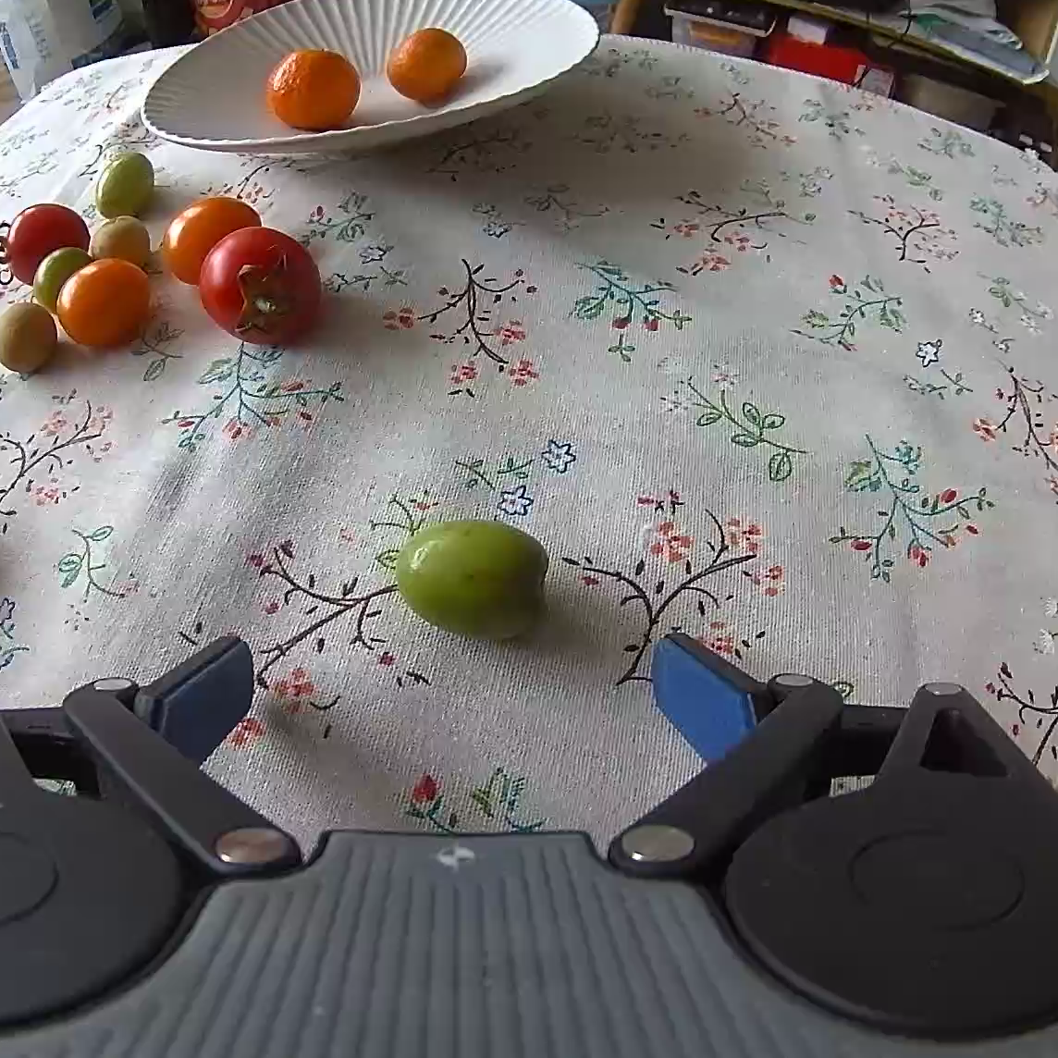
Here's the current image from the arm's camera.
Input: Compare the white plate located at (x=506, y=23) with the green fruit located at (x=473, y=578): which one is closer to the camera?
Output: The green fruit
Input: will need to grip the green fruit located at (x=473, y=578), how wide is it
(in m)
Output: About 0.033 metres
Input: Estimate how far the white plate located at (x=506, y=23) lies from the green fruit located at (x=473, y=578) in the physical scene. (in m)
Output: About 0.294 metres
